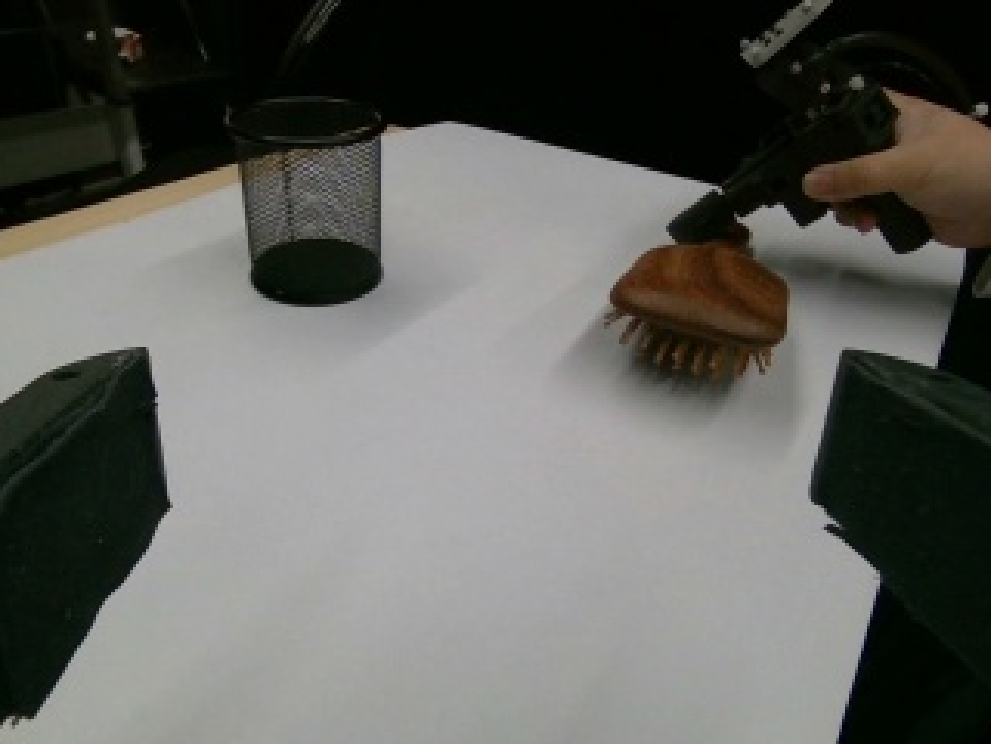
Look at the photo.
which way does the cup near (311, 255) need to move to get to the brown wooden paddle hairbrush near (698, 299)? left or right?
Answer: right
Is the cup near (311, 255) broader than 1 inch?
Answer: Yes.
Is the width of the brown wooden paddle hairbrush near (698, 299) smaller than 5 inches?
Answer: Yes.
